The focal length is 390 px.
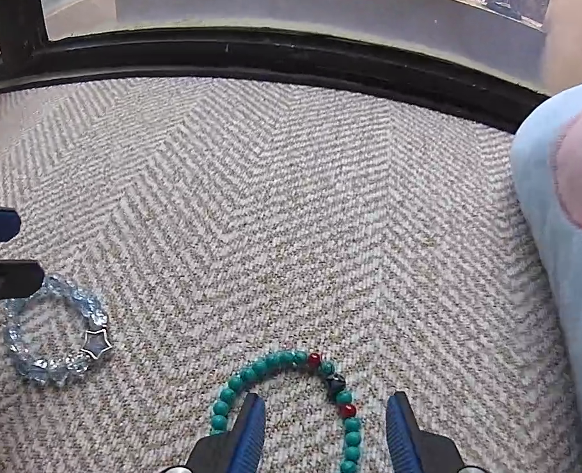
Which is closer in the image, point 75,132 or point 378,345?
point 378,345

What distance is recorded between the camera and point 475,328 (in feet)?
0.542

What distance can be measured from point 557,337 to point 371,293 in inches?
4.02

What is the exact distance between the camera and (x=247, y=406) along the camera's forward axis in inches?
4.25

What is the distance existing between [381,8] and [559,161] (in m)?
0.250

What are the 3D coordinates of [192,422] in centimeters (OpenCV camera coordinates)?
(-3.9, 6.9, 13.4)

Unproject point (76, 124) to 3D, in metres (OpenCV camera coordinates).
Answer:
(-0.180, -0.102, 0.287)

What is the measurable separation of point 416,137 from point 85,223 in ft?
0.753

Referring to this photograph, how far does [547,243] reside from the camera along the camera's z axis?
0.162m

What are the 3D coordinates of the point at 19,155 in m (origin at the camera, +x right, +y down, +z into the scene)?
(-0.223, -0.078, 0.264)

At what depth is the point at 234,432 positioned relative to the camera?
3.68 inches

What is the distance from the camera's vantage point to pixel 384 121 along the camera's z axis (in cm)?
28.8

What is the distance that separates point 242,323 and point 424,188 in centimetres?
14.1

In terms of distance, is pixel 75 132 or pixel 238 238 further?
pixel 75 132

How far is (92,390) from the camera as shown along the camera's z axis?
140 millimetres

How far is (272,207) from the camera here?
215 millimetres

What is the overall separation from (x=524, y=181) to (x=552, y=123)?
41 millimetres

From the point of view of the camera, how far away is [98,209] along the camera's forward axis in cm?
21.4

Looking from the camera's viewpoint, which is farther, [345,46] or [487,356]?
[345,46]

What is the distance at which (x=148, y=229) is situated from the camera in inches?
7.96

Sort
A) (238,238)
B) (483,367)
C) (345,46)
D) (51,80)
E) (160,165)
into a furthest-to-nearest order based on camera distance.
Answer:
(51,80) → (345,46) → (160,165) → (238,238) → (483,367)

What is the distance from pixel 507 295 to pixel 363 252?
0.260 feet

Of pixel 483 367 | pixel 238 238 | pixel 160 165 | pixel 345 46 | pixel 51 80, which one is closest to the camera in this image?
pixel 483 367
